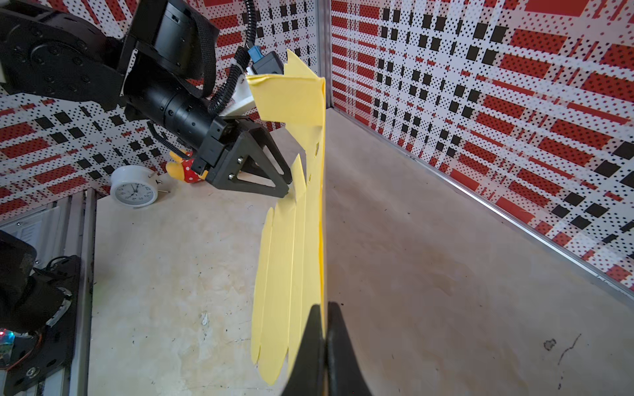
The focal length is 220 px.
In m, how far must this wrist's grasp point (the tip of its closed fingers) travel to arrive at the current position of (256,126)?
0.247

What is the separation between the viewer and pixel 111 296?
1.263ft

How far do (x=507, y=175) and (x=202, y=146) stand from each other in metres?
0.568

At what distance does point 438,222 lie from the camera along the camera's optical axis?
45.3 cm

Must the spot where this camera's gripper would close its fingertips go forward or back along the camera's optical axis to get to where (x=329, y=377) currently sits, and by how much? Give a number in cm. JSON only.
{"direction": "back", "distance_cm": 3.1}

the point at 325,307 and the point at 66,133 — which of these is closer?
the point at 325,307

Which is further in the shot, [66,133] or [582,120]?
[66,133]

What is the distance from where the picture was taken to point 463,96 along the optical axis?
1.538 ft

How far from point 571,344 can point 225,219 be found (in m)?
0.604

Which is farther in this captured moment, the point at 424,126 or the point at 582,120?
the point at 424,126

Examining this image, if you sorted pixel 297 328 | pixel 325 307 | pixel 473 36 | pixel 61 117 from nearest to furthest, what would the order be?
pixel 325 307 → pixel 297 328 → pixel 473 36 → pixel 61 117

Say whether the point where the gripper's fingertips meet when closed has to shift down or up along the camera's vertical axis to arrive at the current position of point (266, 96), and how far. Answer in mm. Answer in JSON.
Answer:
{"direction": "up", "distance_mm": 107}

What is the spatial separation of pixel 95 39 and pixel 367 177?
482mm

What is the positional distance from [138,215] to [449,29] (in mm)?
754

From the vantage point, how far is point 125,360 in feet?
1.059

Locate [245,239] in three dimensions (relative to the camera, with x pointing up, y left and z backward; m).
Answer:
(-0.088, 0.153, -0.449)

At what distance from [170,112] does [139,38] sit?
2.53 inches

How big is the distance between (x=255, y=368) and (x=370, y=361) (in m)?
0.161

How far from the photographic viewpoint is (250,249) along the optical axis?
43.3 centimetres

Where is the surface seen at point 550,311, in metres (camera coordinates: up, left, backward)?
(-0.169, -0.349, -0.338)

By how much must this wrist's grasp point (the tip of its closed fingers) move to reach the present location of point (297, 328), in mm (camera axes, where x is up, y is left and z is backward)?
(-52, 19, -86)

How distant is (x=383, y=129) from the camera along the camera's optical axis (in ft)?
2.294

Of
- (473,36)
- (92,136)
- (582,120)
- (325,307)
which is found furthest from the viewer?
(92,136)

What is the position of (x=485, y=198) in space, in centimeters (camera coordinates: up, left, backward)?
(-1.2, -38.6, -52.3)

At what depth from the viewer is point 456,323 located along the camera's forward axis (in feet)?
1.095

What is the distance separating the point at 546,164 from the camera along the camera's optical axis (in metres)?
0.406

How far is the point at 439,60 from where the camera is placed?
0.474 meters
